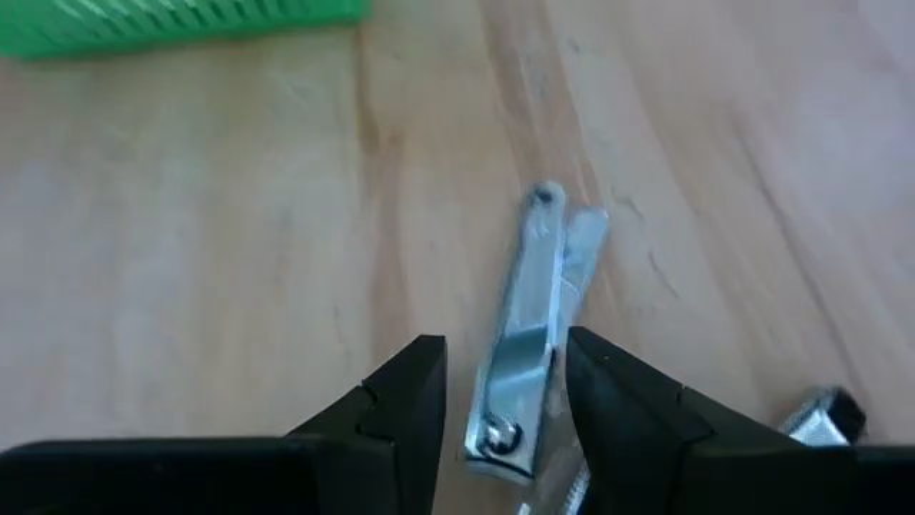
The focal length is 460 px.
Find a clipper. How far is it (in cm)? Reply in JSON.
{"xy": [518, 364], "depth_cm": 11.4}
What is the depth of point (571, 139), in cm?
15.3
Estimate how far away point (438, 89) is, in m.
0.162
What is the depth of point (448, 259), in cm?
13.4
